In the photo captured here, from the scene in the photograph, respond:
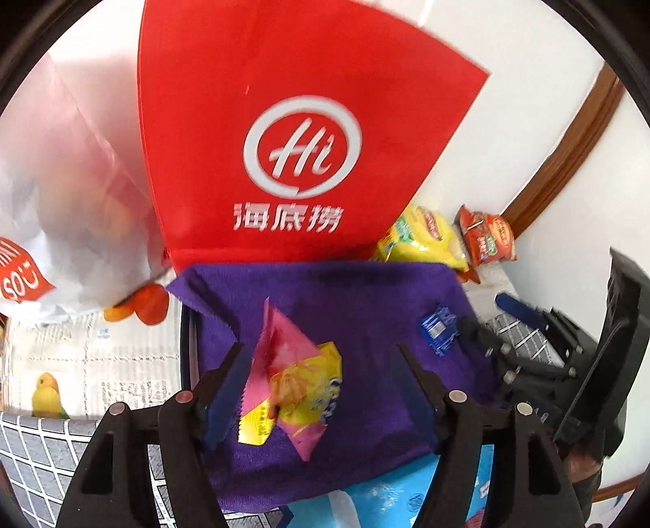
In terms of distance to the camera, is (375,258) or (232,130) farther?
(375,258)

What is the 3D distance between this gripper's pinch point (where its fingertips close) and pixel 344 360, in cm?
11.6

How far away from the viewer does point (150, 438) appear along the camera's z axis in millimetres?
58

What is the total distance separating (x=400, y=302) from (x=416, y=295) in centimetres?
2.9

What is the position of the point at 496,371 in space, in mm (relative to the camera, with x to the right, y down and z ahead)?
(205, 104, 224)

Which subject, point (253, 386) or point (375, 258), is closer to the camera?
point (253, 386)

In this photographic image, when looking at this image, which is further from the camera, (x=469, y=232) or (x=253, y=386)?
(x=469, y=232)

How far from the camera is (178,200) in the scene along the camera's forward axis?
0.528ft

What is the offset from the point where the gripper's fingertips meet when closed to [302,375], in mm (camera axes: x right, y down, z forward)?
(-11, 25, 20)

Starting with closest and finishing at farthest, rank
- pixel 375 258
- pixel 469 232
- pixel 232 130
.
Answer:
pixel 232 130 → pixel 375 258 → pixel 469 232

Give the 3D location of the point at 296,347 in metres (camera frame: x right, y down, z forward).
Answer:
(-0.016, 0.044, 0.163)

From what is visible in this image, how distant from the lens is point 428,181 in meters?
0.360

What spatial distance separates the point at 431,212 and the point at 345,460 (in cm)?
37.2

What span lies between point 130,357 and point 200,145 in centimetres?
19.6

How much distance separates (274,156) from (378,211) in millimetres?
113

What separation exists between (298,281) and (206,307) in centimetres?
9.8

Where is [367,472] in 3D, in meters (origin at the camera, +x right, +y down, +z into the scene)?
(0.036, 0.147, 0.148)

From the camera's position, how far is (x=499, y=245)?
0.426m

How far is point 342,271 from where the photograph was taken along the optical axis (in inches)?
10.60

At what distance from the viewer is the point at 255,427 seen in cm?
14.3

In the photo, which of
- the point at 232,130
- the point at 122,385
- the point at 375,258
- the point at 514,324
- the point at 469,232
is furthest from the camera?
the point at 469,232

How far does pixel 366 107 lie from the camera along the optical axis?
134mm

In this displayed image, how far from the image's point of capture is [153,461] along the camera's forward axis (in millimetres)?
128

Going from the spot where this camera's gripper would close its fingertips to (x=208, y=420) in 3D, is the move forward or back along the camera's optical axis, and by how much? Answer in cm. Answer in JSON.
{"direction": "back", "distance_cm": 6.6}

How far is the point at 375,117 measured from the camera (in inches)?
5.57

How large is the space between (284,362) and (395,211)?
17.1 centimetres

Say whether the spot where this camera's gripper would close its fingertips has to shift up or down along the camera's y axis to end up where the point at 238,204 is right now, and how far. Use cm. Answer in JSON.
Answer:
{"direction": "up", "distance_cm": 9.6}
